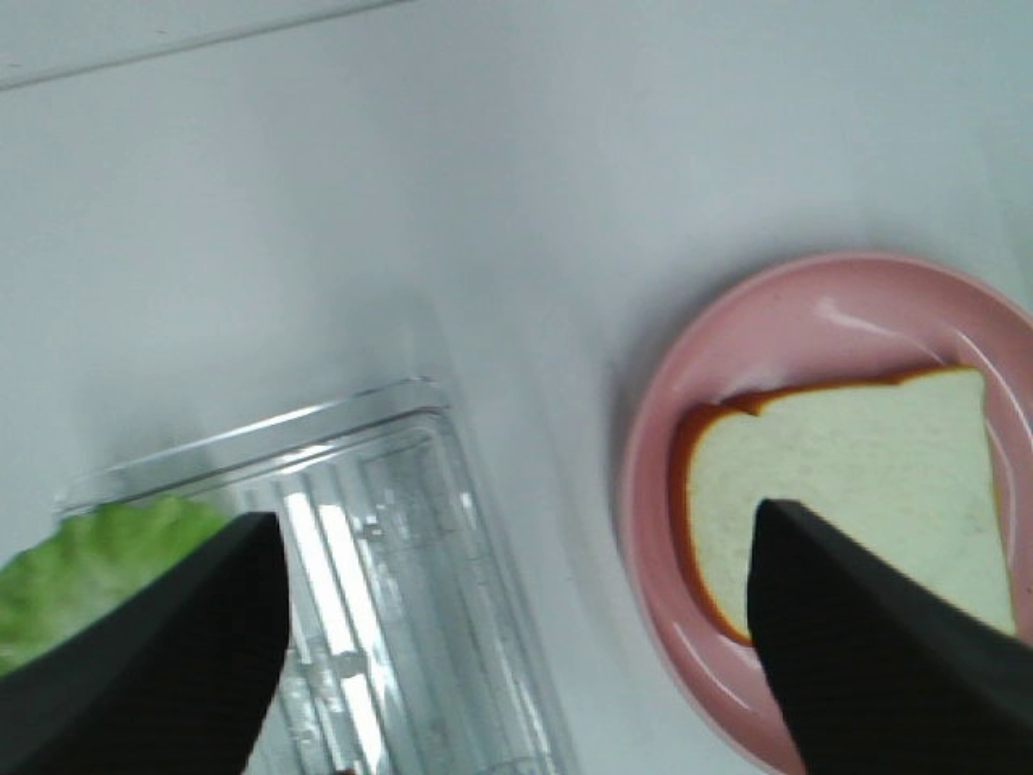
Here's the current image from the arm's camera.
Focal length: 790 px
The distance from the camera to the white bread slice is 31.8 centimetres.
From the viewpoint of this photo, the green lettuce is 25.4 centimetres away.
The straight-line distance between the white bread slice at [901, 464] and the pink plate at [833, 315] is 6.6 centimetres.
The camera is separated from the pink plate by 33.8 centimetres.
